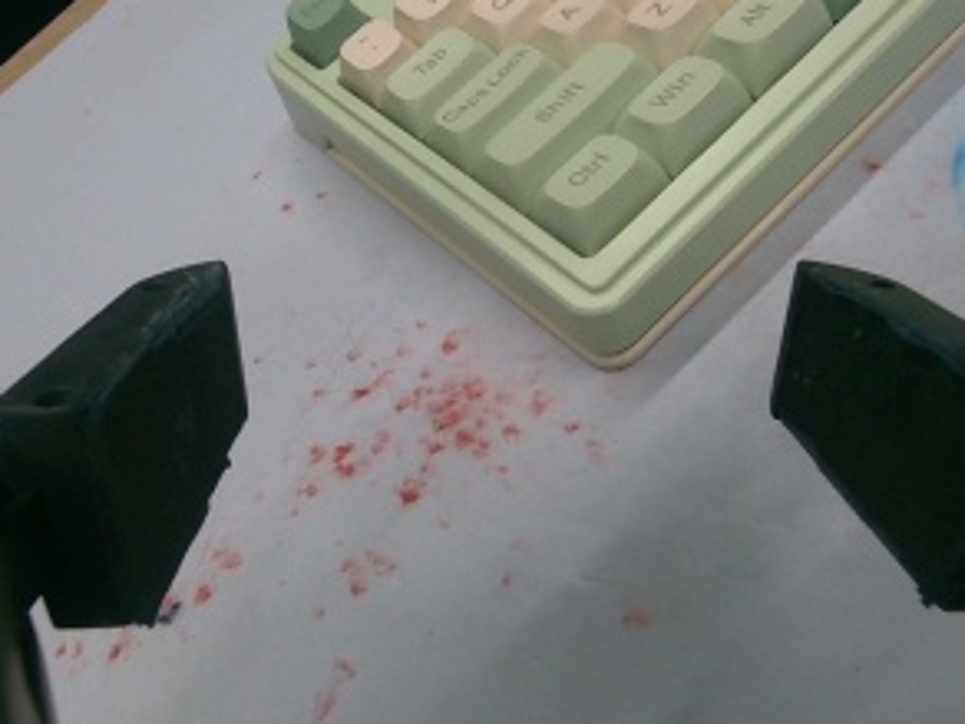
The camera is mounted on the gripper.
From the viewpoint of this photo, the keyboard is 6 inches away.
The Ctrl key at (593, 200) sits 5 inches from the camera.
